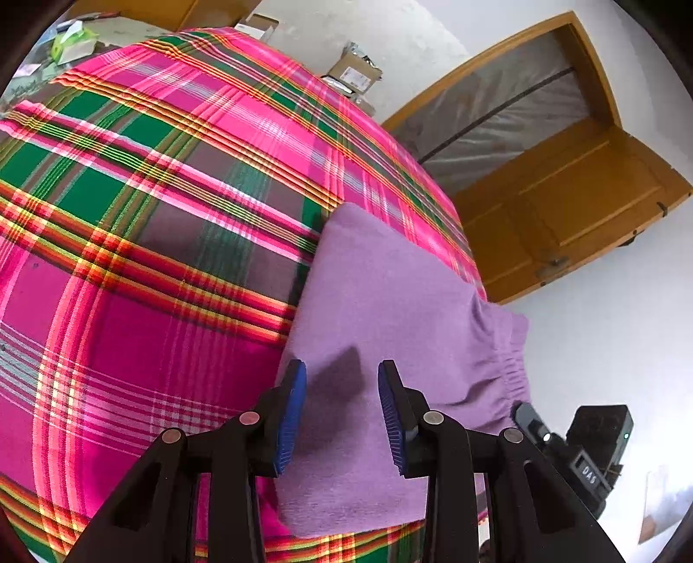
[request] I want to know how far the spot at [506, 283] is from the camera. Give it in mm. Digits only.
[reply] 1123
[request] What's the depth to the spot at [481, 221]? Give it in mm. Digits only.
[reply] 1456
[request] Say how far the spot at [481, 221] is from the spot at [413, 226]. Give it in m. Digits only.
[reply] 1.358
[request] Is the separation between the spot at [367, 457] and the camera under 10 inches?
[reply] Yes
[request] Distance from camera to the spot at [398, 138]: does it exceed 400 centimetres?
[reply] No
